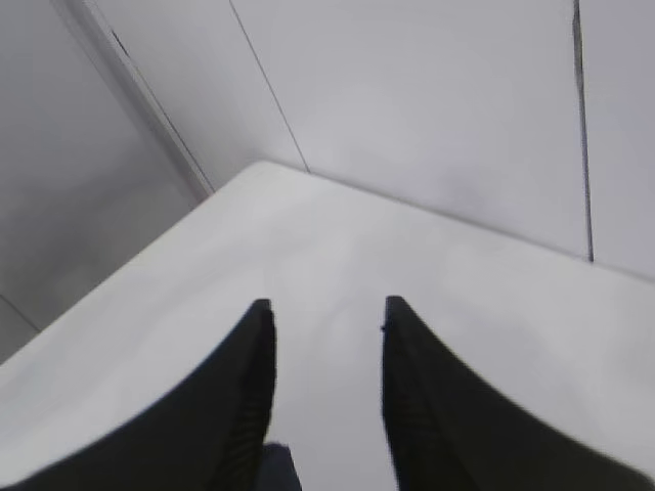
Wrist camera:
If I drew a straight line from the point at (482, 361) to the point at (436, 72), how long would it be? Answer in inches.
9.6 in
If I drew a straight line from the point at (418, 465) to the point at (443, 446), how long would it be? Answer in inches.
0.8 in
If I drew a straight line from the point at (408, 275) to the point at (326, 403), how long would it be? Answer in inches.
6.0 in
does the point at (418, 465) sit closer to the lens than the point at (482, 361) does
Write 1 for yes and 0 for no.
1
The point at (408, 275) further away than the point at (637, 82)? Write 1 for yes and 0 for no.
1
